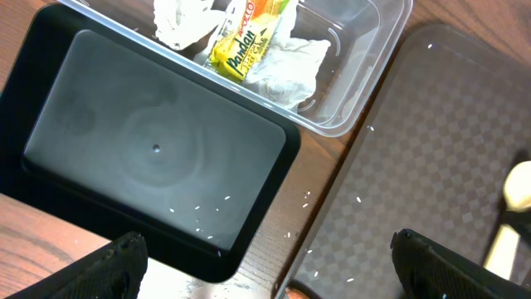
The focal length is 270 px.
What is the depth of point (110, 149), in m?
0.295
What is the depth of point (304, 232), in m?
0.321
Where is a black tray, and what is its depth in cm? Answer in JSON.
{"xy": [135, 142], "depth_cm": 29.6}
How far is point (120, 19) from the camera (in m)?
0.283
